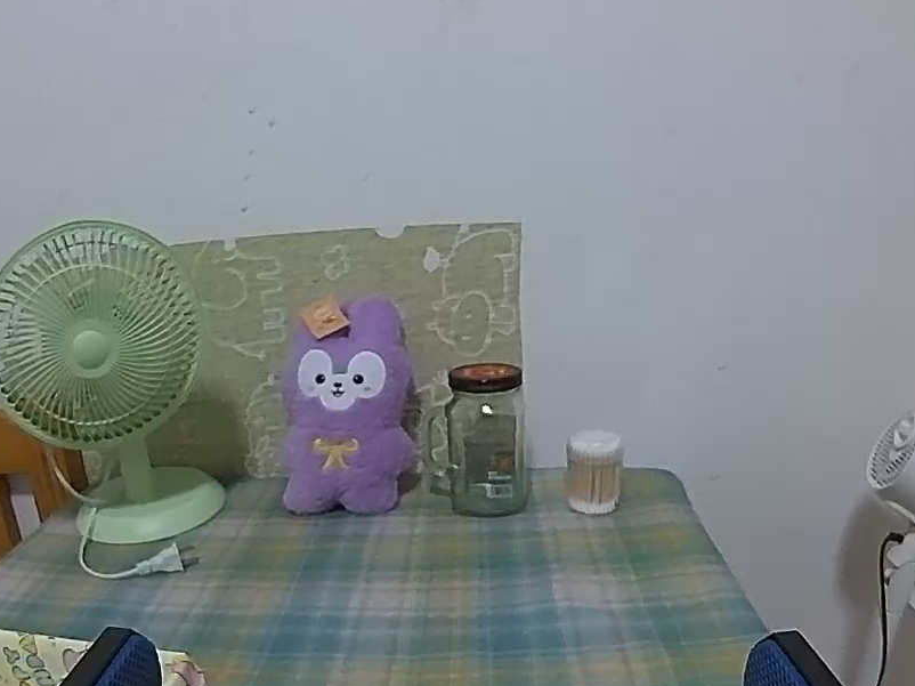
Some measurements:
> What is the true length of the jar at pixel (486, 425), not its size in pixels? Round it.
Estimated 0.15 meters.
> Given the fan at pixel (92, 322) and the small container at pixel (593, 456), return the one farther from the camera.
the small container
> the jar at pixel (486, 425) how wide
Round it.
About 0.07 meters, judging by the image.
> Depth reading at the plush toy? Round it.
Roughly 0.69 meters.
> How far away from the viewer does the jar at pixel (486, 425) sit? Round it.
Somewhere near 0.67 meters.
